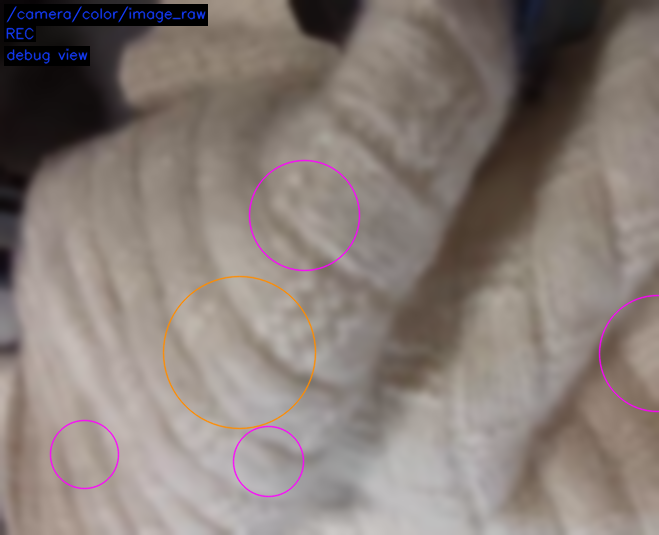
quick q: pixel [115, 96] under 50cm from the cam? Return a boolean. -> True
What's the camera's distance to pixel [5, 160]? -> Roughly 27.1cm
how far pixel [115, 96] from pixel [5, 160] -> Roughly 11.1cm
